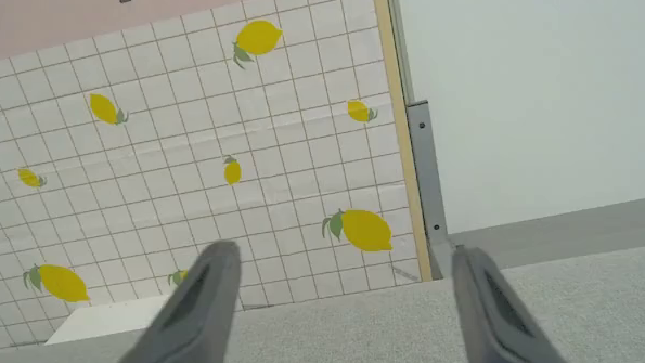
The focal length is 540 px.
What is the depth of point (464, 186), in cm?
109.1
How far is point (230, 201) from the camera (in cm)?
93.1
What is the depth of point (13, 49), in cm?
84.8
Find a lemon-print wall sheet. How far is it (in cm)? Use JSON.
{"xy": [121, 148], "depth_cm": 90.5}
